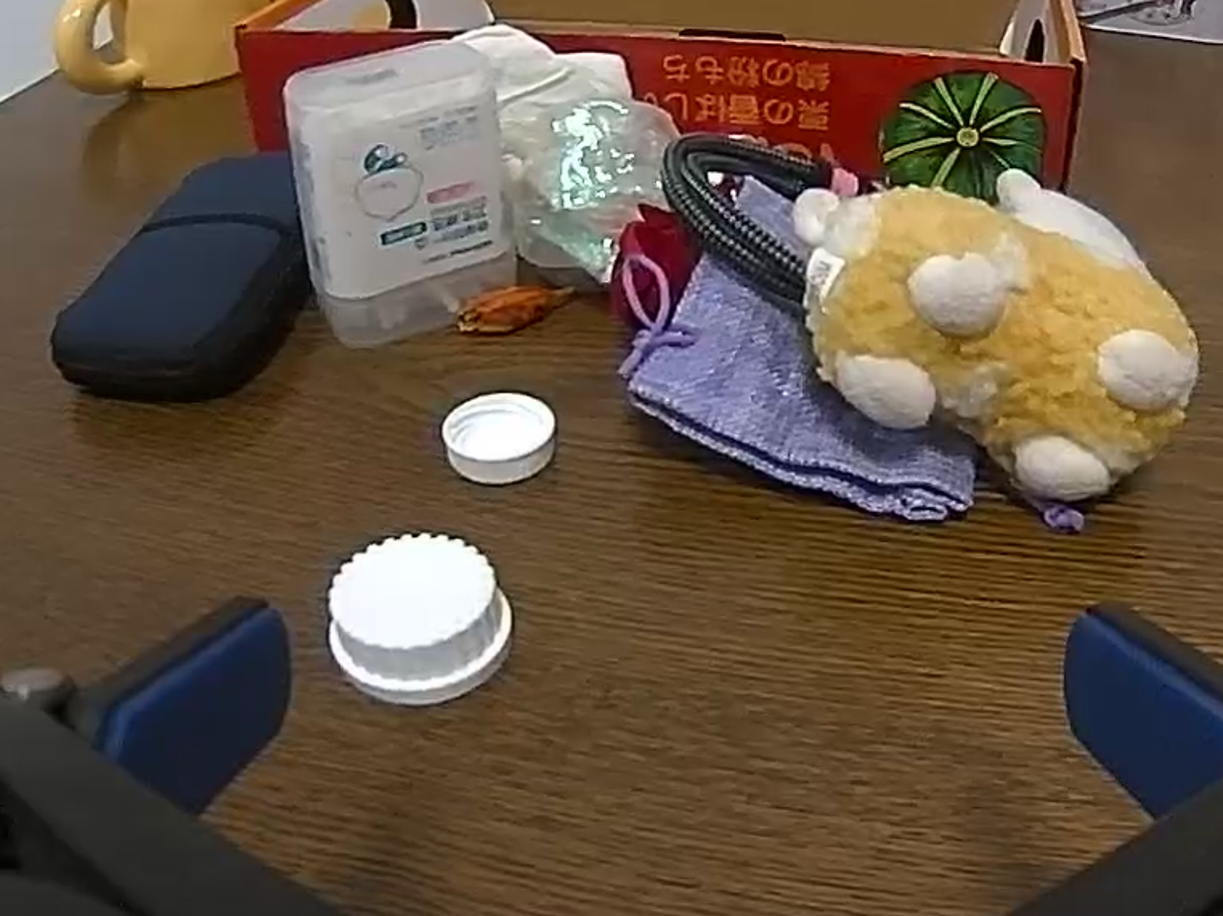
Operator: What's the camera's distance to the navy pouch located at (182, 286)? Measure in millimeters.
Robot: 358 mm
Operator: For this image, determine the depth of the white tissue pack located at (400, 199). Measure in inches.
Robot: 14.0 in
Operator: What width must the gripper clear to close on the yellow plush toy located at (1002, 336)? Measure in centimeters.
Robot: 11.1 cm
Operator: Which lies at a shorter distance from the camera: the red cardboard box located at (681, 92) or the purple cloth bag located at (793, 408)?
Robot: the purple cloth bag
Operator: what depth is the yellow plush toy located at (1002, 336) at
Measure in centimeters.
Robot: 27.2 cm
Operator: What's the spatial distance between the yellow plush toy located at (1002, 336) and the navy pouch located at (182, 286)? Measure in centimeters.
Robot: 25.0 cm
